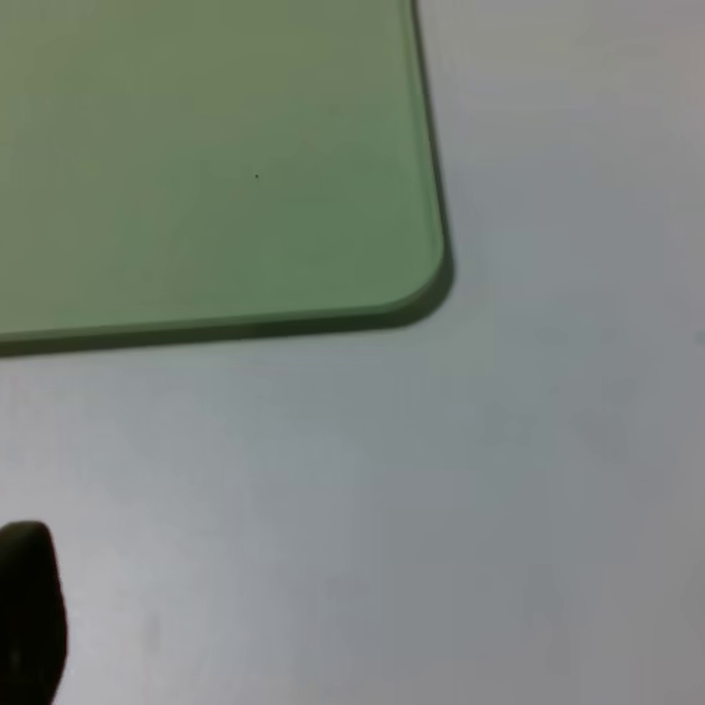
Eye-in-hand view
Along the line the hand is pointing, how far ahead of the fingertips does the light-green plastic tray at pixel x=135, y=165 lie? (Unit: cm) about 33 cm
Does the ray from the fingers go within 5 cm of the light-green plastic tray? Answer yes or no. no
